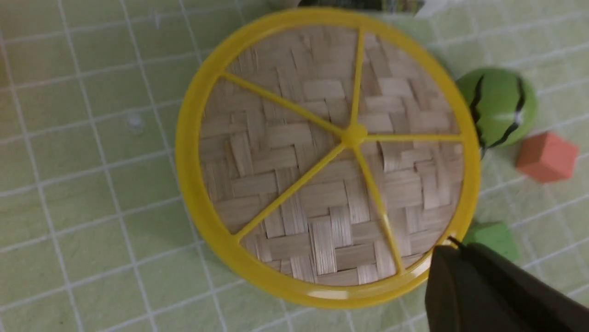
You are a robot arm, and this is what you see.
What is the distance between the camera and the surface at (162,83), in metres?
Approximately 0.357 metres.
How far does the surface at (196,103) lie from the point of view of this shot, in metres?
Estimated at 0.273 metres.
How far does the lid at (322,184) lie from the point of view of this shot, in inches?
Approximately 10.6 inches.
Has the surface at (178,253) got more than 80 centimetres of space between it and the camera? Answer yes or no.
no
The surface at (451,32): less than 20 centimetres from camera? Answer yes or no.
no
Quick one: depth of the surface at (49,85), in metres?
0.335 metres from the camera.
